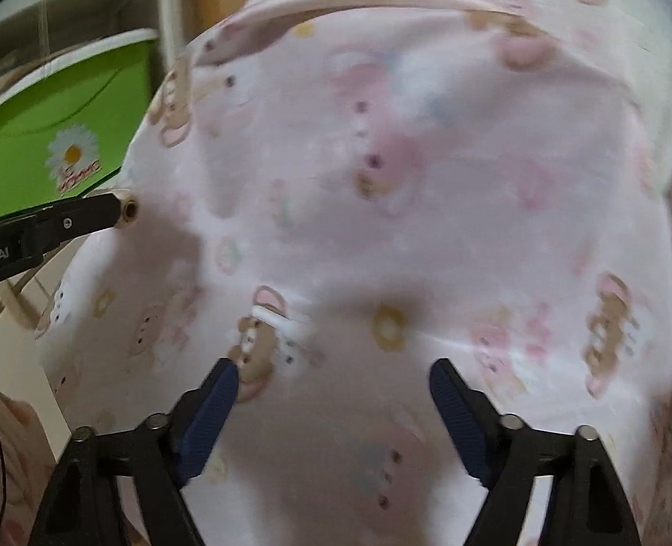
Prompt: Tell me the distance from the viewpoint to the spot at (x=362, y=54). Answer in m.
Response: approx. 0.110 metres

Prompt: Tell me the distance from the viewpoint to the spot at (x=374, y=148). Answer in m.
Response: approx. 0.132 metres

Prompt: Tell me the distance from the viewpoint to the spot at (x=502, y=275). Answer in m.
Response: approx. 0.146 metres

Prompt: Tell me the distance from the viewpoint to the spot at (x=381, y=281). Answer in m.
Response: approx. 0.187 metres

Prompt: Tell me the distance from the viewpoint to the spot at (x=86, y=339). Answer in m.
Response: approx. 0.190 metres

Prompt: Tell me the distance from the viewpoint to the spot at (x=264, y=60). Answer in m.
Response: approx. 0.140 metres

